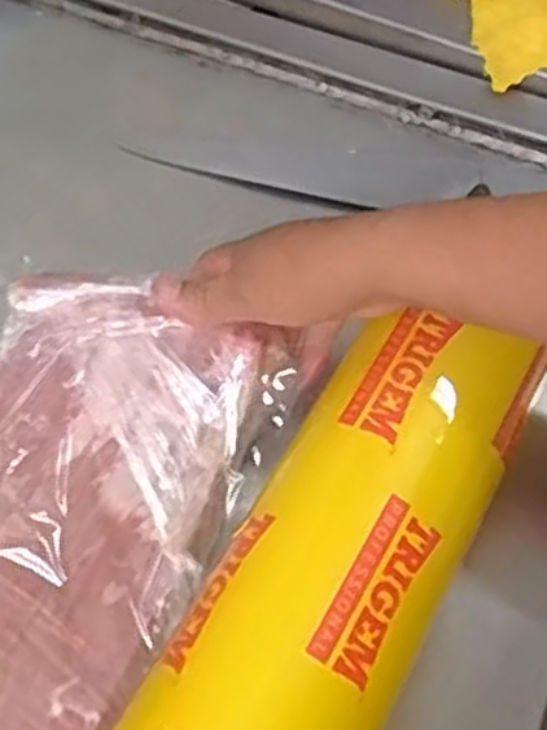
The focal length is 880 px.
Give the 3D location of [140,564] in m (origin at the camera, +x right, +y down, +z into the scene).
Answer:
(-0.065, 0.097, 0.482)

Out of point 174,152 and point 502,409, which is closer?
point 502,409

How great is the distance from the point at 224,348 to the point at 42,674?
0.174 meters

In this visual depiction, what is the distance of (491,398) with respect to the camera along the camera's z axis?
0.458 metres

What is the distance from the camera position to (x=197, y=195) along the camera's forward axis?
0.645 meters

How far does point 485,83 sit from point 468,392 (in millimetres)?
281

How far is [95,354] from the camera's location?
506mm

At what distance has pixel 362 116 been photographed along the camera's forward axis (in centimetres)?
64.7

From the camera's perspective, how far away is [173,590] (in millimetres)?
476

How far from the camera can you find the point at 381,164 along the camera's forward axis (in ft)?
2.054

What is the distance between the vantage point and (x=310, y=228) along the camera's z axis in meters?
0.451

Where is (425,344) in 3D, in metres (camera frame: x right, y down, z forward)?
(0.081, -0.012, 0.461)

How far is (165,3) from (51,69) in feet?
0.354

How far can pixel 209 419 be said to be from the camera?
49.1 cm

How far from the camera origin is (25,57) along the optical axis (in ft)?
2.372

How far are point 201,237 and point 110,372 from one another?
0.165 m

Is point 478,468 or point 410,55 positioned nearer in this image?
point 478,468

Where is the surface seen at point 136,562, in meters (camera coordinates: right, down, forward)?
(-0.067, 0.096, 0.483)

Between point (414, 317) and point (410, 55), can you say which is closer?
point (414, 317)

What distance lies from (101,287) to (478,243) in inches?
8.61

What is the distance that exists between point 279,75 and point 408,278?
1.072ft
